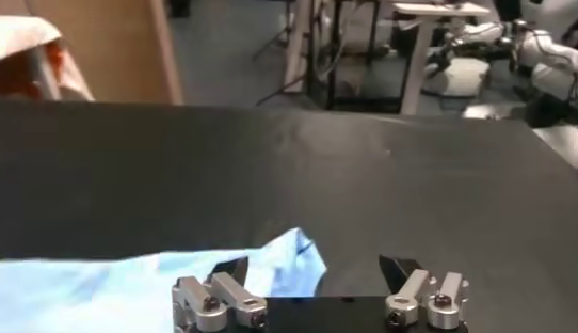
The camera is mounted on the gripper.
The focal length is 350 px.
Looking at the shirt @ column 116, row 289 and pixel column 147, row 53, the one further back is pixel column 147, row 53.
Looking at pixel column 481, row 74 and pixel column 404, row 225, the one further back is pixel column 481, row 74.
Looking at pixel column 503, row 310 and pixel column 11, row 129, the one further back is pixel column 11, row 129.
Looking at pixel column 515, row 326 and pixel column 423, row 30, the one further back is pixel column 423, row 30.
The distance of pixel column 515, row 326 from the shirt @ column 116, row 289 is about 323 millimeters.
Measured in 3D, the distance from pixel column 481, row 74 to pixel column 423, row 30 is 1334 millimeters.
